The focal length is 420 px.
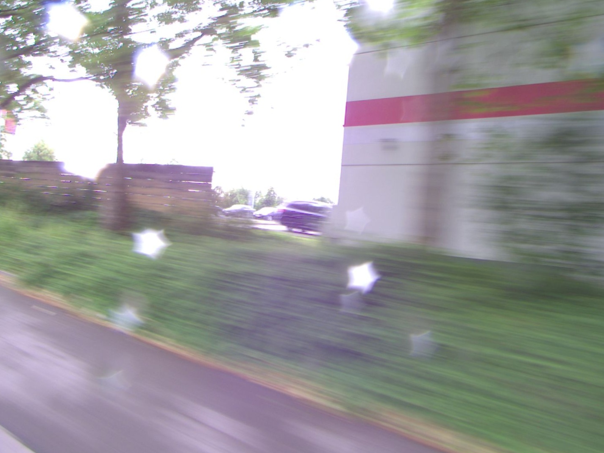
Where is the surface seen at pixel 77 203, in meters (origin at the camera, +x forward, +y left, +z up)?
(14.31, 7.90, 0.77)

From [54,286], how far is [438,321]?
5.23 m

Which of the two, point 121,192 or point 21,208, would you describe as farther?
point 21,208

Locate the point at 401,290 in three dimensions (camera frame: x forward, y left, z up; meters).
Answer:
(4.72, -1.11, -0.69)

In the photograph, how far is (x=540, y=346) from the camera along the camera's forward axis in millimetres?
3706

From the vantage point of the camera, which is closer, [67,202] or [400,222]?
[400,222]

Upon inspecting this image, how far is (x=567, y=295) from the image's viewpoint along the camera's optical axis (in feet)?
17.5

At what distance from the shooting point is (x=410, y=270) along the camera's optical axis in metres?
5.12

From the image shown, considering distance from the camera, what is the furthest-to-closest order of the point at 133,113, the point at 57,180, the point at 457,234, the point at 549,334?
the point at 57,180, the point at 457,234, the point at 133,113, the point at 549,334

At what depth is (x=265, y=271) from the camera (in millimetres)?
4738

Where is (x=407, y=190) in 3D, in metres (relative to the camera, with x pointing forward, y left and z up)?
(12.80, -3.17, 1.01)

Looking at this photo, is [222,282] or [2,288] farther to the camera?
[2,288]

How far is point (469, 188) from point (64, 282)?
33.9ft

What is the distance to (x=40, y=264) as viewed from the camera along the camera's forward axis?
21.4 feet

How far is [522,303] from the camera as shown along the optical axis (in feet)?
17.6

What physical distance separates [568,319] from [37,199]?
14.3 meters

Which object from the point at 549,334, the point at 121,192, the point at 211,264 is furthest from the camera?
the point at 121,192

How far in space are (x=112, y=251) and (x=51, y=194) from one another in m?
9.73

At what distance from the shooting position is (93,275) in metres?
5.70

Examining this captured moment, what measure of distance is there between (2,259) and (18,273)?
112 cm

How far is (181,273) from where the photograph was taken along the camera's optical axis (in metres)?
5.59

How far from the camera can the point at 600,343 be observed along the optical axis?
3.60 metres

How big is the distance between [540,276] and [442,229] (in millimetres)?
1354
